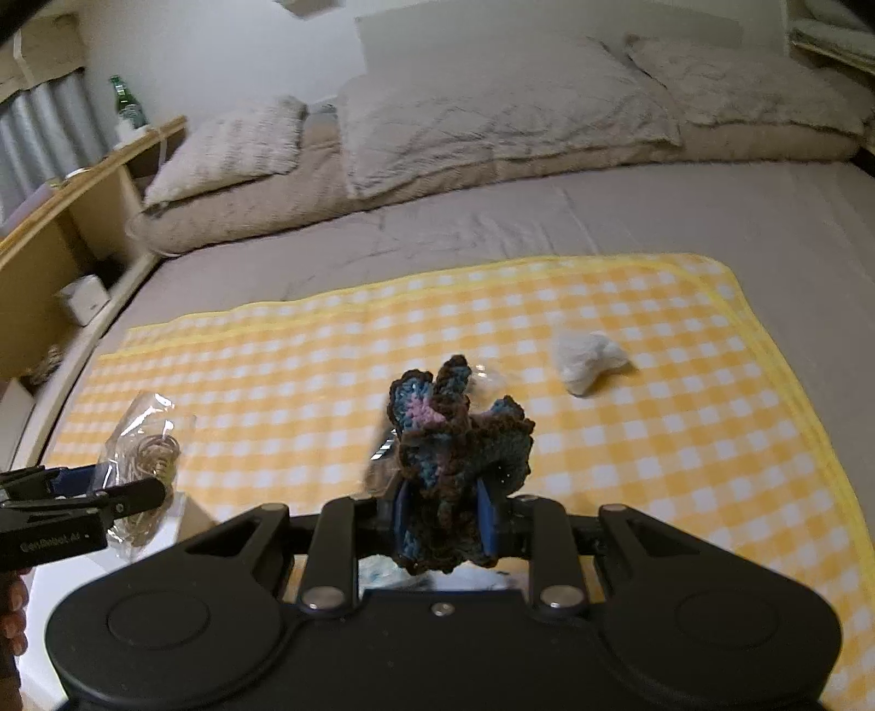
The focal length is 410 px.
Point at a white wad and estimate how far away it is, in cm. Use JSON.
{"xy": [587, 358], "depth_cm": 33.7}
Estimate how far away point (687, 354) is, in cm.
36.3
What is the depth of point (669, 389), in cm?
34.2
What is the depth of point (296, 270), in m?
0.623
